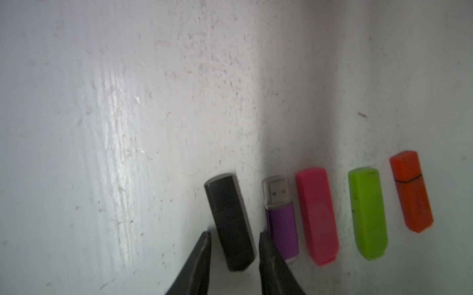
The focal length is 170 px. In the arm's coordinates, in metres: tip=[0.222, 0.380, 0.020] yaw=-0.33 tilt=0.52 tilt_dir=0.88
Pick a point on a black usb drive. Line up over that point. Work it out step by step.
Black usb drive: at (229, 222)
Spot straight below the gripper: (235, 240)
Error right in the picture ≈ -0.004 m
Error up in the picture ≈ 0.011 m
Picture right, in the arm's axes = (cos(yaw), sin(yaw)) = (cos(-0.33), sin(-0.33)) = (0.946, -0.324)
Picture up, in the arm's axes = (-sin(yaw), cos(yaw)) = (0.324, 0.946)
Move = error right × picture right + error up × picture up = -0.004 × (0.946, -0.324) + 0.011 × (0.324, 0.946) = (0.000, 0.012) m
Goal = tip + move = (0.222, 0.380) + (0.000, 0.012) = (0.222, 0.392) m
Distance to move = √(0.000² + 0.012²) = 0.012 m
Already lined up (within 0.02 m)? 0.012 < 0.02, so yes
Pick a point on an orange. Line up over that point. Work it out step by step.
Orange: at (411, 190)
Spot straight below the gripper: (235, 240)
Error right in the picture ≈ 0.127 m
Error up in the picture ≈ 0.022 m
Picture right, in the arm's axes = (cos(yaw), sin(yaw)) = (cos(-0.33), sin(-0.33)) = (0.946, -0.324)
Picture up, in the arm's axes = (-sin(yaw), cos(yaw)) = (0.324, 0.946)
Move = error right × picture right + error up × picture up = 0.127 × (0.946, -0.324) + 0.022 × (0.324, 0.946) = (0.127, -0.020) m
Goal = tip + move = (0.222, 0.380) + (0.127, -0.020) = (0.349, 0.360) m
Distance to move = √(0.127² + (-0.020)²) = 0.129 m
Already lined up (within 0.02 m)? 0.129 ≥ 0.02, so no
